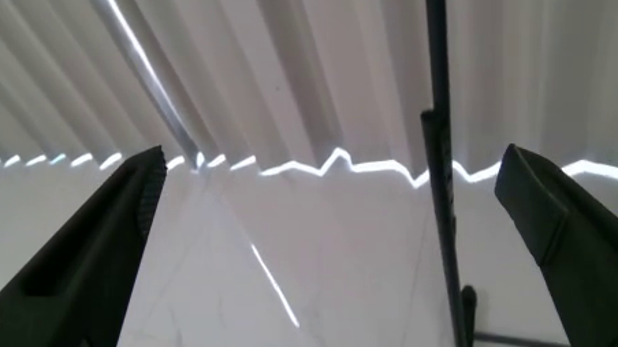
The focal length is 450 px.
### What depth would a depth sensor at the camera report for the point at x=580, y=159? Tell me briefly.
About 1180 mm from the camera.

### Compute the norm of the vector from the point at x=507, y=125 to the point at x=319, y=298. Tell me briefly.
It comes to 690 mm.

### Determine the additional camera distance of the point at x=319, y=298 over the point at x=442, y=82. Tell me briefly.
Roughly 763 mm farther from the camera.

### Quick one: the point at x=490, y=231 or the point at x=574, y=48, which is farther out from the camera? Tell me briefly.
It's the point at x=490, y=231.

### depth of the point at x=507, y=125
Tell me briefly.
Close to 1155 mm.

### What's the distance between the point at x=539, y=294 and the point at x=574, y=48? Tell me briefly.
Approximately 593 mm.

